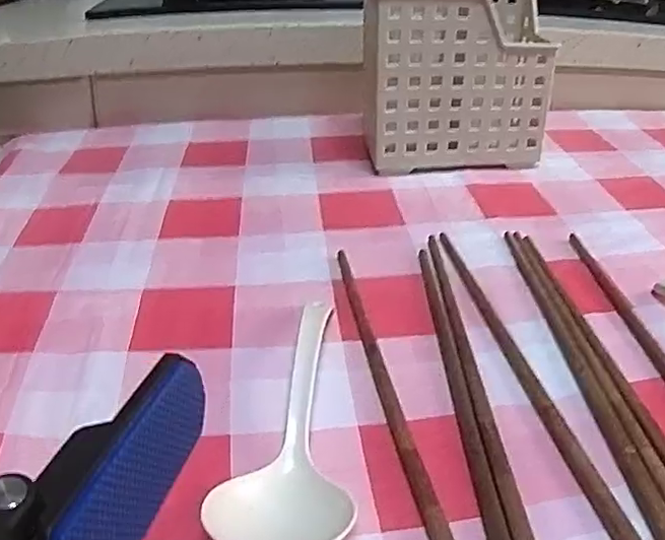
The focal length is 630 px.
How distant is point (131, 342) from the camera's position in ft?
1.063

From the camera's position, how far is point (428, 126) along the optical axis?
474mm

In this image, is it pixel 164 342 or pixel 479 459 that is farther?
pixel 164 342

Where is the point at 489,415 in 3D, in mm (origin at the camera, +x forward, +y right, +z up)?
(270, 68, -66)

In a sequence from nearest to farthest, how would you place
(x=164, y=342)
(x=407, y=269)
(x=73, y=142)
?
1. (x=164, y=342)
2. (x=407, y=269)
3. (x=73, y=142)

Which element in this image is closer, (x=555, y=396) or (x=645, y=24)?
(x=555, y=396)

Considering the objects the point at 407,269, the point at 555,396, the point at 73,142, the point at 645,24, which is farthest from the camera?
the point at 645,24

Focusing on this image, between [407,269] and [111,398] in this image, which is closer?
[111,398]

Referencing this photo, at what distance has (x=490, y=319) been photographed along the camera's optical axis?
1.078ft

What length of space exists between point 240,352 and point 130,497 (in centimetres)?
22.6

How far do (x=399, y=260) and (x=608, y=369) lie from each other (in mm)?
149

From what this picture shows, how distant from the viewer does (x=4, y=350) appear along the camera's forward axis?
1.030 feet

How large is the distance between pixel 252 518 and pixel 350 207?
27.3 centimetres

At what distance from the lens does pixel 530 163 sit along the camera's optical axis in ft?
1.636

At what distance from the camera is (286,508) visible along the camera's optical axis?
22.5cm

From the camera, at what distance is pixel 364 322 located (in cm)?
33.4

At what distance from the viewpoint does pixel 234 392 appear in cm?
29.4

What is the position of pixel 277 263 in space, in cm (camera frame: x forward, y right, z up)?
(38.8, -3.4, 0.4)

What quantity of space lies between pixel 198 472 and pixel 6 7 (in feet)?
2.510

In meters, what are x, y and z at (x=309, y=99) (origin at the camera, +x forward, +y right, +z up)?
(0.599, -0.026, 0.164)

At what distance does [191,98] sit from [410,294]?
1.141 ft

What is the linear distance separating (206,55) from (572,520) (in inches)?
19.40

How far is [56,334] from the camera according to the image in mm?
329
